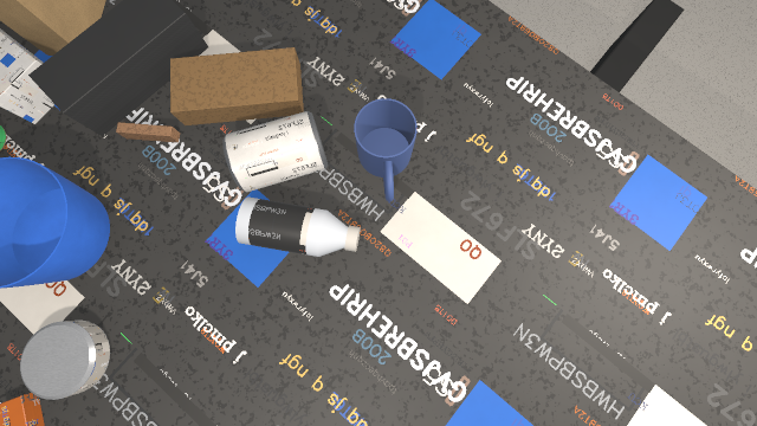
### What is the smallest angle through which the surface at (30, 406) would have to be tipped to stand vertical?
~1 deg.

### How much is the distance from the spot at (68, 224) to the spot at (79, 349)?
~14.5 centimetres.

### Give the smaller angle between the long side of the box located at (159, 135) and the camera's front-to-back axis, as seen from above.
~85 deg.

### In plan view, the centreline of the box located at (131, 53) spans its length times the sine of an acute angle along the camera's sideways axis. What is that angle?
~45 deg.

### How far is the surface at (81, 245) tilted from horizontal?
~83 deg.

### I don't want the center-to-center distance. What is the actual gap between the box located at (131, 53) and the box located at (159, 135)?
~1.6 centimetres.

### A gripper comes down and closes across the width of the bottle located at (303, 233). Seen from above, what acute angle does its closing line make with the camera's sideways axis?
~80 deg.

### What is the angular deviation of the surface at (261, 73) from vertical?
~90 deg.

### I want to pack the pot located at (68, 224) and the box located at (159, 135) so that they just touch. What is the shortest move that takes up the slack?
~8.1 centimetres.

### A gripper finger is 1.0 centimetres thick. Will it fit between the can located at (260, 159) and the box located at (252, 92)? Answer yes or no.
Yes.

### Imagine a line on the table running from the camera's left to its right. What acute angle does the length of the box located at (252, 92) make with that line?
~6 deg.

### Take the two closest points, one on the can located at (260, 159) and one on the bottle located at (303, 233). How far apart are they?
~0.8 centimetres.

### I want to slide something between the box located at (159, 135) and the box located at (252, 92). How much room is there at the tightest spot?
~1.2 centimetres.

